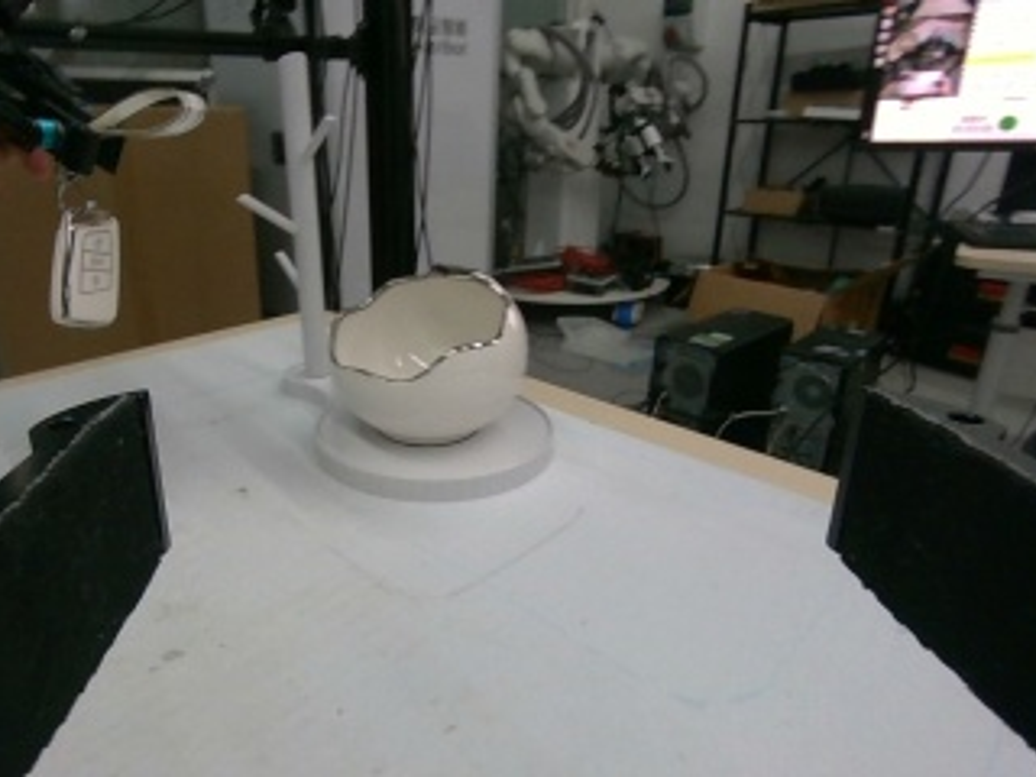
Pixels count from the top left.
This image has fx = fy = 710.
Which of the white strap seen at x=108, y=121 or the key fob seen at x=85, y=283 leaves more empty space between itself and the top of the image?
the key fob

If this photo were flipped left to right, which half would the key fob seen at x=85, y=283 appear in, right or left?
right

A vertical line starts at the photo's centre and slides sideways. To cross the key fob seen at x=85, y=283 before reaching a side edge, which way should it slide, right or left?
left

